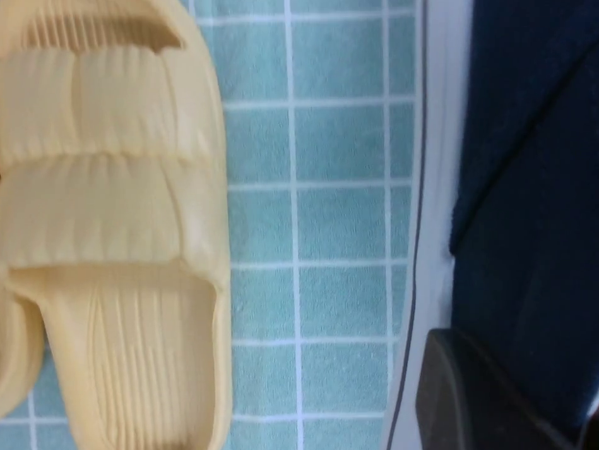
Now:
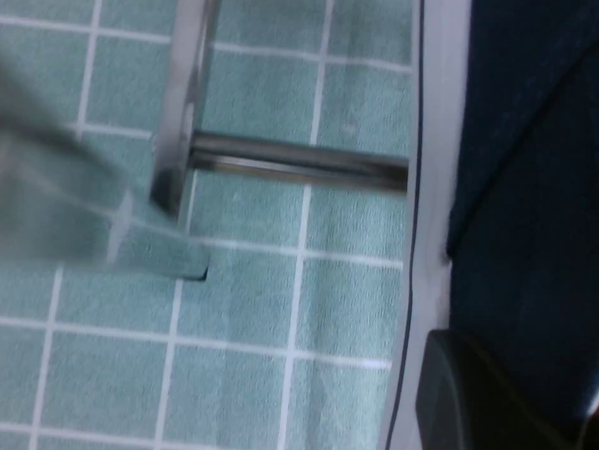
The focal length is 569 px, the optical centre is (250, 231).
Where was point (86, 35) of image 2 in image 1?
out of view
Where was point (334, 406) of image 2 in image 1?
out of view
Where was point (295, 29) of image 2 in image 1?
out of view
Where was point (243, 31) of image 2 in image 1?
out of view
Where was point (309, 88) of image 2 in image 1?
out of view
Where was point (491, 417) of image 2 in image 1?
on the gripper
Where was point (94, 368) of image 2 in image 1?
out of view
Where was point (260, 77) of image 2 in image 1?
out of view
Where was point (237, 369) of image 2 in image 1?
out of view
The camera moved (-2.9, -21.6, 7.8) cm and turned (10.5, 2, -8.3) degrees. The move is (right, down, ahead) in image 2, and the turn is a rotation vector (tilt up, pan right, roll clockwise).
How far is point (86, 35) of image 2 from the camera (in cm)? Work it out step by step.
Same point in image 1: out of view, so can't triangulate
Depth: about 23.9 cm
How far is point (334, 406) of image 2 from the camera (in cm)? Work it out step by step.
Same point in image 1: out of view, so can't triangulate
Depth: about 22.4 cm
